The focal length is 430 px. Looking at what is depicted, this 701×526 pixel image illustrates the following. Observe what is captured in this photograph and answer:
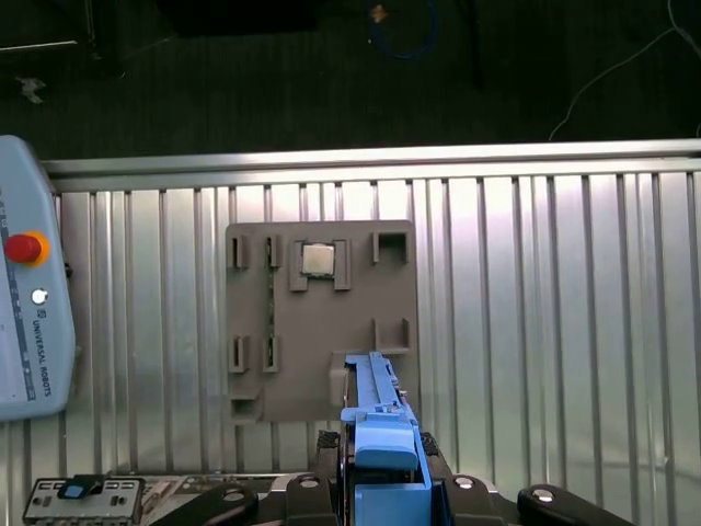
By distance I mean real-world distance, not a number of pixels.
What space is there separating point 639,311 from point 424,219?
263mm

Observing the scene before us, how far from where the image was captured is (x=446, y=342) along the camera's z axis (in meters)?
0.481

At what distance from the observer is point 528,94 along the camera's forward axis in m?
1.310

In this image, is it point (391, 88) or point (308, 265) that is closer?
point (308, 265)

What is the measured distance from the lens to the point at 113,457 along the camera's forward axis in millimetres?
477

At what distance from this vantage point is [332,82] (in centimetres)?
130.2

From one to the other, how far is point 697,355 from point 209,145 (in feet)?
4.073

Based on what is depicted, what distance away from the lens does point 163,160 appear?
48.3 centimetres

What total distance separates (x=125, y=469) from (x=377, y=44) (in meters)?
1.269

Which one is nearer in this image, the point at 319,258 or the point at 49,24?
the point at 319,258

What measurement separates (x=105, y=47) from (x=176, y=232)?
1164mm

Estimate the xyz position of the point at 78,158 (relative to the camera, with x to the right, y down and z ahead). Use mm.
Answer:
(-820, -330, 1291)

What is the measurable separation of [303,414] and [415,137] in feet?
3.367

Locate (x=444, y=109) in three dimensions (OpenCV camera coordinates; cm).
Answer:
(28.2, -47.9, 130.4)

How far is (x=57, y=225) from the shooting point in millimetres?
449

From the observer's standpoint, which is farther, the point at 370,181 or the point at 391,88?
the point at 391,88

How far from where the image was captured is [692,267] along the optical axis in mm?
484

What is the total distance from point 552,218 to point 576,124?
3.353 feet

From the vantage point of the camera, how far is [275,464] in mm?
477

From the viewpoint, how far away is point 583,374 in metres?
0.480

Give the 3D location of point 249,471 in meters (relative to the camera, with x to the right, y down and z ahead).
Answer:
(-0.112, 0.224, 0.474)
